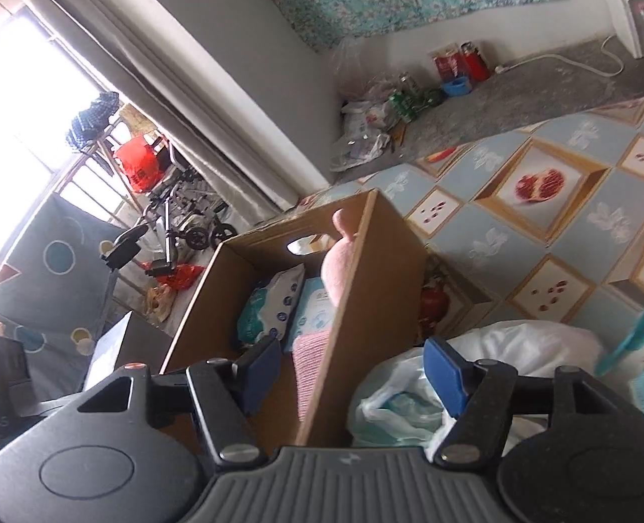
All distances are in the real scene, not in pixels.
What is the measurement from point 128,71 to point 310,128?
2.870 feet

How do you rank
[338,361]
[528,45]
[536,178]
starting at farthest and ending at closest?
[528,45], [536,178], [338,361]

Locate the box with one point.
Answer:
[375,277]

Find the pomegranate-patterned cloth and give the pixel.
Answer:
(536,186)

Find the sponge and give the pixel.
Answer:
(310, 367)

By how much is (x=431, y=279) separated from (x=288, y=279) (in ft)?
0.703

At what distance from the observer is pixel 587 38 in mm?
1080

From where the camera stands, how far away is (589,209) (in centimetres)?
32.1

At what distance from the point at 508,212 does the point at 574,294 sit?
0.457 ft

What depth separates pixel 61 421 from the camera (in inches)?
2.24

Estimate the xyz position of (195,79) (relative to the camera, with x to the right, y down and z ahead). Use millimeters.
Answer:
(-549, -760, 1395)

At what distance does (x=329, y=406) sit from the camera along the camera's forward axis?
28.1cm

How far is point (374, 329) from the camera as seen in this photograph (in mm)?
343

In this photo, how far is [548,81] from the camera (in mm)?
1145

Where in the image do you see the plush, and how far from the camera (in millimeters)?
(338,262), 401 millimeters

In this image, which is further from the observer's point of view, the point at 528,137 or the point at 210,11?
the point at 210,11

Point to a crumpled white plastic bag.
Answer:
[496, 352]

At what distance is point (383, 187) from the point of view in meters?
0.587

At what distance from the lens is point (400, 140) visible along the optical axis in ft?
5.179

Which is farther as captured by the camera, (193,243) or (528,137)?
(193,243)

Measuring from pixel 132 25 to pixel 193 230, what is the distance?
1.209 m

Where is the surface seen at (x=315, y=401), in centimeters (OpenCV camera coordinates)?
(-0.6, 10.7, 27.5)
